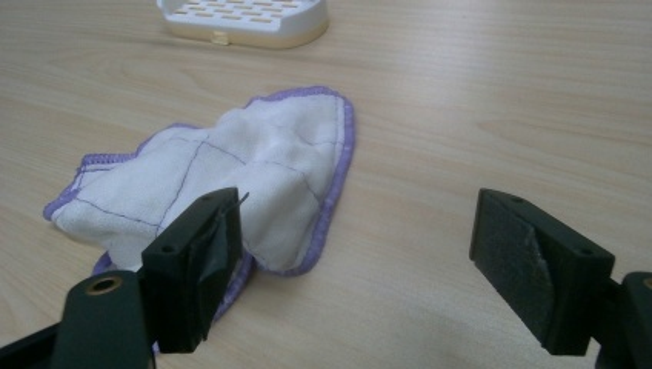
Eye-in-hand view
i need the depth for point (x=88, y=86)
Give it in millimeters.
Looking through the camera, point (x=88, y=86) is about 285 mm away.
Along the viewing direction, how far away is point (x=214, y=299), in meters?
In camera coordinates, point (x=214, y=299) has a depth of 0.075 m.
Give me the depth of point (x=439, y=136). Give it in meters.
The range from the camera to point (x=439, y=136) is 0.191 m.
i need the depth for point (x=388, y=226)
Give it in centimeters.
The estimated depth of point (x=388, y=226) from the camera is 16.2 cm.
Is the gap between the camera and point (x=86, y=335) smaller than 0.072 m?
Yes
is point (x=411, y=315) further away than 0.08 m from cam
Yes
